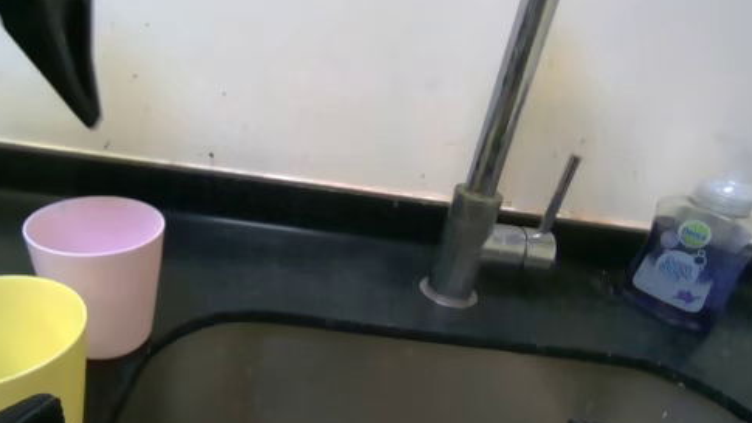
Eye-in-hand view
If this photo were rotated 90 degrees clockwise, would the pink cup be below or above the faucet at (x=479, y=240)?
above

Scanning the image column by column from right to left, which do you reach first, the pink cup or the faucet?
the faucet

Does the soap bottle at (x=707, y=236) come after or before the image centre in a right-to-left scan?
before

